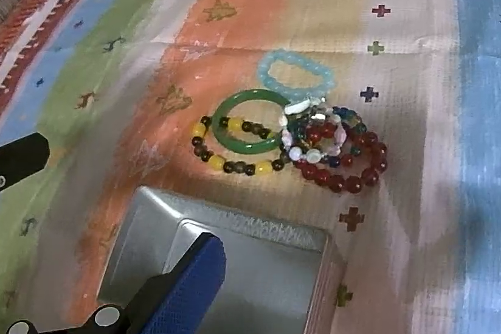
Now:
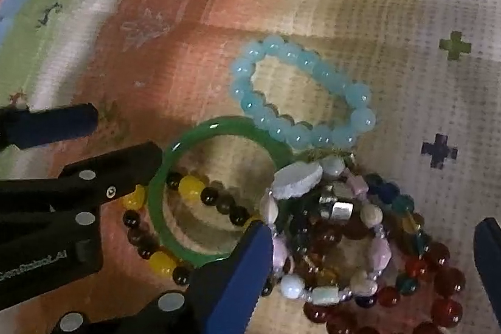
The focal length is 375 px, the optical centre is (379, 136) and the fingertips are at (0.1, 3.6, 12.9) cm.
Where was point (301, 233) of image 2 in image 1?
[299, 129]
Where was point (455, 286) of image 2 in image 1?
[382, 151]
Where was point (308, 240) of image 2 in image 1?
[303, 132]
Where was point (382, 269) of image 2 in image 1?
[342, 143]
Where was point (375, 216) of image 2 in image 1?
[337, 119]
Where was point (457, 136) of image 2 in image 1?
[378, 87]
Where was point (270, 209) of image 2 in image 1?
[283, 119]
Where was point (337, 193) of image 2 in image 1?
[318, 109]
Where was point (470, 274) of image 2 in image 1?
[389, 146]
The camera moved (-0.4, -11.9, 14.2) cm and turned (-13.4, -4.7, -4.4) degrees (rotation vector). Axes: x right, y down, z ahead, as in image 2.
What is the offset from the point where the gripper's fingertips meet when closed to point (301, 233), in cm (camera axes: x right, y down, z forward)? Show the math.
In image 1: (299, 129)
Lens distortion: small
Without the rotation = (299, 129) rotated by (13.4, 4.7, 4.4) degrees = (333, 35)
Disparity in y = 35 - 233 = -198 px
Pixels from centre = 35 - 136 = -101 px
Depth = (focal length * move down - pixels from centre * move ahead) / disparity = (375 * (-11.9) - (-101) * 14.2) / (-198) = (-4462.5 - (-1434.2)) / (-198) = -3028.3 / (-198) = 15.3 cm
Right of the camera ≈ -3.3 cm
Down from the camera ≈ 4.1 cm
From the fingertips = (right, down, depth) - fingertips = (-3.3, 4.1, 15.3) - (0.1, 3.6, 12.9) = (-3.4, 0.5, 2.4) cm
Would the fingertips close on that exact spot? no
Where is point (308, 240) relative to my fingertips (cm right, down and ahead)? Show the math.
In image 1: (303, 132)
Lens distortion: small
Without the rotation = (303, 132) rotated by (13.4, 4.7, 4.4) degrees = (337, 38)
Disparity in y = 38 - 240 = -202 px
Pixels from centre = 38 - 136 = -98 px
Depth = (focal length * move down - pixels from centre * move ahead) / disparity = (375 * (-11.9) - (-98) * 14.2) / (-202) = (-4462.5 - (-1391.6)) / (-202) = -3070.9 / (-202) = 15.2 cm
Right of the camera = (x - centre x) * depth / focal length = (308 - 379) * 15.2 / 375 = -2.9 cm
Down from the camera = (y - centre y) * depth / focal length = (240 - 136) * 15.2 / 375 = 4.2 cm
From the fingertips = (right, down, depth) - fingertips = (-2.9, 4.2, 15.2) - (0.1, 3.6, 12.9) = (-3.0, 0.6, 2.3) cm
Would the fingertips close on that exact spot? no
